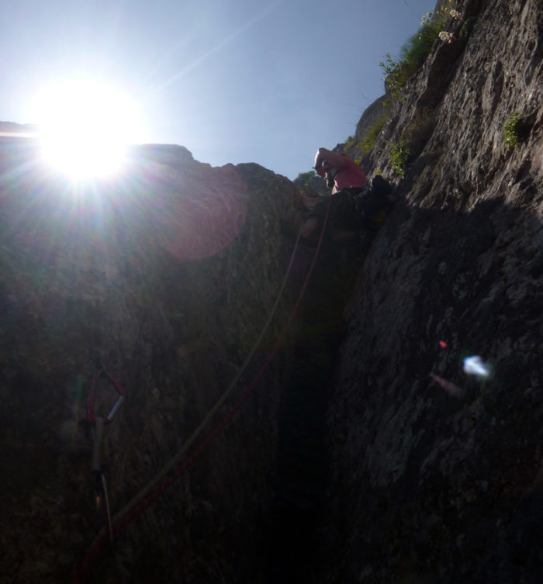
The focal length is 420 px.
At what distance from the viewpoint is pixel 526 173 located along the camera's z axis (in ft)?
9.48

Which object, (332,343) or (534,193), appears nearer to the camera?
(534,193)

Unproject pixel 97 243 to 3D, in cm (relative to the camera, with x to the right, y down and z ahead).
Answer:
(-148, -42, 353)

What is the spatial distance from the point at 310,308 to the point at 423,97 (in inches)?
164

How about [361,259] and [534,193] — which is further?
[361,259]

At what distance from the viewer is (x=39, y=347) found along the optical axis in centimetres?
263

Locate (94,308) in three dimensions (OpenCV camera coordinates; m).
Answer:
(-1.31, 0.12, 3.07)

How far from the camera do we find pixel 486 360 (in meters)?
2.36

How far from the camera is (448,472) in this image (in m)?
2.22

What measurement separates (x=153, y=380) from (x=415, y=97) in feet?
22.8

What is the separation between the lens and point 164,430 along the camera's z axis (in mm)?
3107

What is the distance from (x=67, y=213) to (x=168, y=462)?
217cm

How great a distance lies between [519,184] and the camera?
9.52ft

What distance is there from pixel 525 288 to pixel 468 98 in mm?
3419

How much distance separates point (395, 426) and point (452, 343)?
72 centimetres

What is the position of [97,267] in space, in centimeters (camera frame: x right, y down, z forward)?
(-140, -19, 335)

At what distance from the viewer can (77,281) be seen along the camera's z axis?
313cm

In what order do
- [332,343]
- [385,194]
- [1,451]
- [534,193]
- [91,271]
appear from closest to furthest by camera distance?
[1,451] < [534,193] < [91,271] < [332,343] < [385,194]

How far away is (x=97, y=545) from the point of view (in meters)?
2.31

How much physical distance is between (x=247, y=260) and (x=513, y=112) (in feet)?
10.6

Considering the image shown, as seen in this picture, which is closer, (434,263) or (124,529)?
(124,529)

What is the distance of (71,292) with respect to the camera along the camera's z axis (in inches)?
119

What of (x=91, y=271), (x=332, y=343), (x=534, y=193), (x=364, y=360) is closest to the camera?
(x=534, y=193)
